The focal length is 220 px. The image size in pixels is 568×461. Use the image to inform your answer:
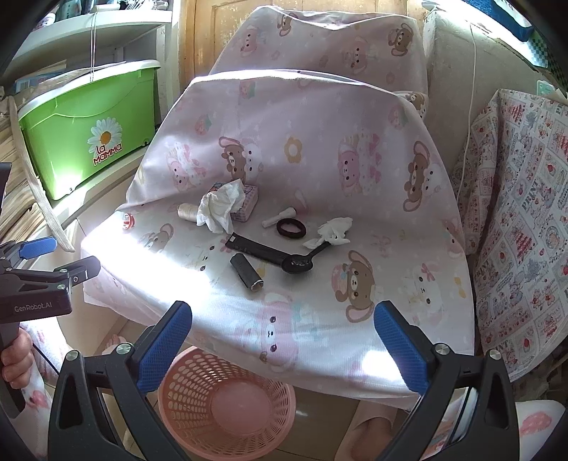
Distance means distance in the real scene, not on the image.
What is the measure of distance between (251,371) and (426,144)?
33.8 centimetres

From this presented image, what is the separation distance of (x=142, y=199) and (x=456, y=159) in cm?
65.1

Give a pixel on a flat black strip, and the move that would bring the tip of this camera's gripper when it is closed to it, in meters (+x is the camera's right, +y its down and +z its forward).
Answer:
(254,246), offset (-0.036, -0.027, 0.132)

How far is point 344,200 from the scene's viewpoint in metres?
0.295

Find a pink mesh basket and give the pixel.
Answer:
[227,401]

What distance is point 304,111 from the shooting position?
23.5cm

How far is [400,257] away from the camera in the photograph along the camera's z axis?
0.264 meters

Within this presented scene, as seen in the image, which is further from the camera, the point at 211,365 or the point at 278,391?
the point at 211,365

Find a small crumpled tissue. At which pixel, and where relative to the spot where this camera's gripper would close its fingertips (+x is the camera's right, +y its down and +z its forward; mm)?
[334,231], offset (62, -47, 140)

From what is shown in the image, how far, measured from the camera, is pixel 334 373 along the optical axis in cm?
15.7

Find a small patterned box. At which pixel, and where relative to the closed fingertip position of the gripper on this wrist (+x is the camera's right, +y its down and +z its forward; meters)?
(243, 202), offset (-0.056, -0.087, 0.164)

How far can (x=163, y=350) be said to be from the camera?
70 millimetres

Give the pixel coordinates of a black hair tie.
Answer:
(291, 228)

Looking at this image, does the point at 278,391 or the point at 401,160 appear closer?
the point at 401,160

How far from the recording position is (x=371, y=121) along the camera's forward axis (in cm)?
22.4

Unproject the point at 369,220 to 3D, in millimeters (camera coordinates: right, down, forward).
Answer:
(124, -27, 301)

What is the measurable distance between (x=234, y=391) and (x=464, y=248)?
23.76 inches

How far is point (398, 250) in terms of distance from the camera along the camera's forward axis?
0.900ft

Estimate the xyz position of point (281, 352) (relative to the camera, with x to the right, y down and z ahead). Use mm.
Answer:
(-2, 98, 171)

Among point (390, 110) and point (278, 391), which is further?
point (278, 391)

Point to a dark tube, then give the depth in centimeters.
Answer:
[247,271], 22.6 centimeters

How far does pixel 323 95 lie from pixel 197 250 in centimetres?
24.5

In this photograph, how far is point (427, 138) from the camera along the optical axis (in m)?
0.221
